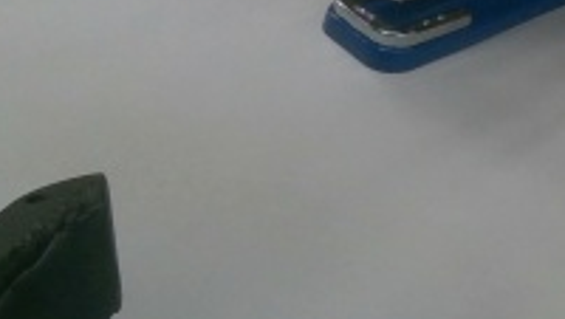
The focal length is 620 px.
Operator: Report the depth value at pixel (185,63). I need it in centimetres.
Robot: Approximately 27.7 cm.
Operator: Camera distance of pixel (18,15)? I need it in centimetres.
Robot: Approximately 31.3 cm.
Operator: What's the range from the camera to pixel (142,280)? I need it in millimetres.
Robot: Approximately 190 mm.
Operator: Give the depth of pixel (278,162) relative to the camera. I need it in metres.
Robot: Approximately 0.227 m.
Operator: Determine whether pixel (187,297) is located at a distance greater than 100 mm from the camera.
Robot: Yes.
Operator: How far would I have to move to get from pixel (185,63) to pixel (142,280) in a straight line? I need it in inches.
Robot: Approximately 4.6 in.
